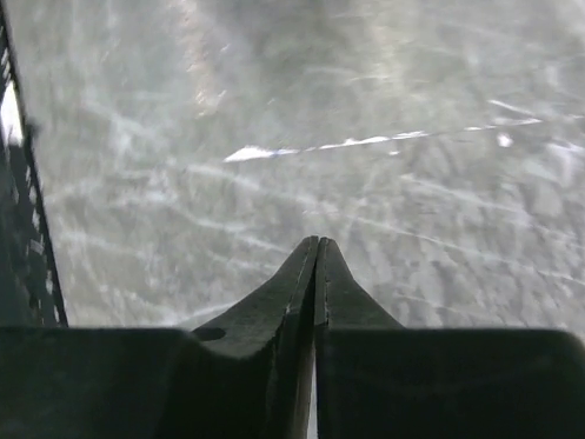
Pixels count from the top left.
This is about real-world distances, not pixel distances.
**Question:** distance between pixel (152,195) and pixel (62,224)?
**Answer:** 52 mm

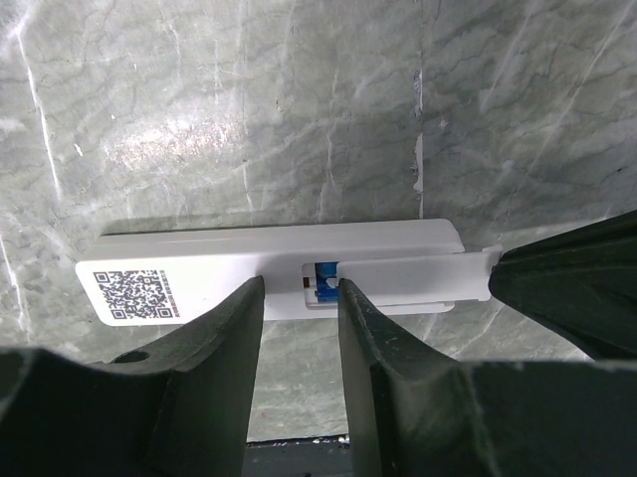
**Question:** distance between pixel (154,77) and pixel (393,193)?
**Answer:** 95 mm

